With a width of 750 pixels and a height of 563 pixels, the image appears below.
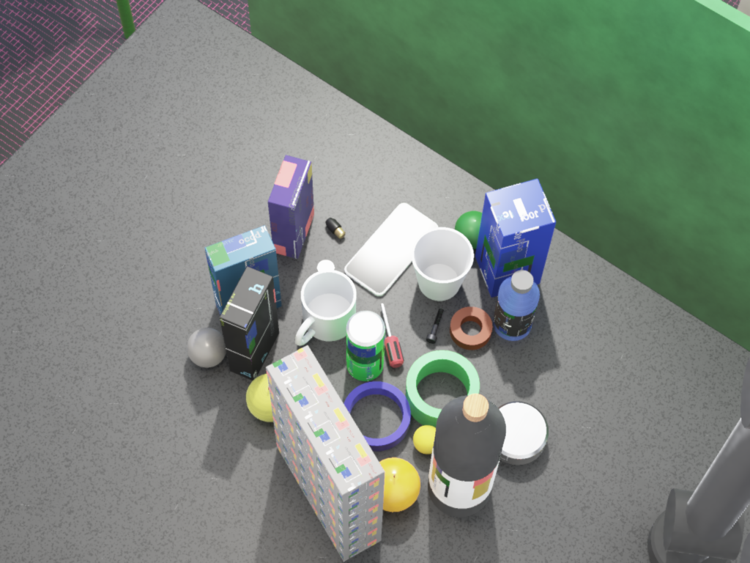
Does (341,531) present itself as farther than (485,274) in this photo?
No

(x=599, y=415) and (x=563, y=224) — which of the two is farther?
(x=563, y=224)

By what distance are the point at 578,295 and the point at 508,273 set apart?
0.431 ft

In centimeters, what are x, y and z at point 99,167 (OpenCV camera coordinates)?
(-42.4, -17.5, 225.2)

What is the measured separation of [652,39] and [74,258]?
897mm

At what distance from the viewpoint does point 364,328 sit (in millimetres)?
1993

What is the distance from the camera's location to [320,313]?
214.5 cm

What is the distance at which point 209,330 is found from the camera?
208.0 centimetres

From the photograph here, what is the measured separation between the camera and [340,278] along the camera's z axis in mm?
2105

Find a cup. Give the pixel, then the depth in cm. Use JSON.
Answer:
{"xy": [441, 262], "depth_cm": 217.8}

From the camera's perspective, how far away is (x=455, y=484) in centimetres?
189.5

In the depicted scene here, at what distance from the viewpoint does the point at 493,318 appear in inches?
84.49

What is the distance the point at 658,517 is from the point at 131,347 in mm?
781

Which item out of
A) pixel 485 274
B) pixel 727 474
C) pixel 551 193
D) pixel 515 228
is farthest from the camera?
pixel 551 193

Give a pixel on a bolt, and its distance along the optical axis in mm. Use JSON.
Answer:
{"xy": [432, 336], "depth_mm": 2119}

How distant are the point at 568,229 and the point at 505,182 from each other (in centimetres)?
13.8

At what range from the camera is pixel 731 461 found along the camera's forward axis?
5.434 ft

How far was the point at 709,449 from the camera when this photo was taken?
2.065m

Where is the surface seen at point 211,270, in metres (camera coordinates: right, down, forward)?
(-0.225, -0.016, 2.014)
